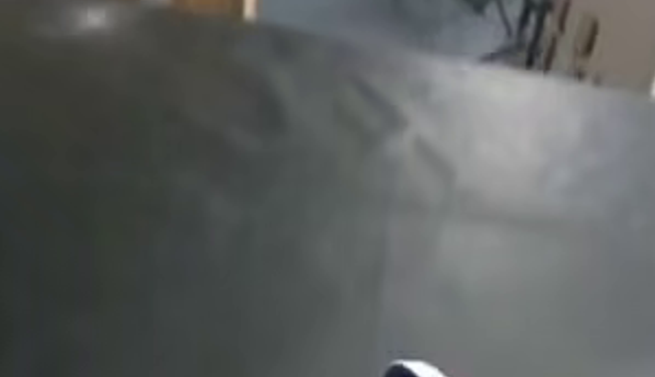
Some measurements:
[request] Give me the range from the camera to the surface at (x=550, y=261). Answer in mm. No need to be exact. Tell me briefly.
[reply] The camera is 330 mm from the surface at (x=550, y=261).
[request] what depth is the surface at (x=579, y=242) at
Answer in mm. No need to be exact. Tell me briefly.
[reply] It's roughly 347 mm from the lens.
[request] Give the 3D distance separating the surface at (x=242, y=141) and the surface at (x=550, y=261). Answer in mm. No need to be exact. Tell me briefly.
[reply] Roughly 172 mm in a straight line.
[request] the depth at the surface at (x=296, y=215) (mm)? No need to be exact. Tell me briefly.
[reply] 338 mm.
[request] Find the distance between the surface at (x=242, y=141) and the camera. Answer in mm. No need to be exact. Tell me briefly.
[reply] I'd estimate 390 mm.
[request] what depth is the surface at (x=261, y=209) at
Answer in mm. No need to be exact. Tell me briefly.
[reply] It's about 340 mm away.
[request] Check: the surface at (x=237, y=226) nearer than 600 mm to camera? Yes or no?
[reply] Yes
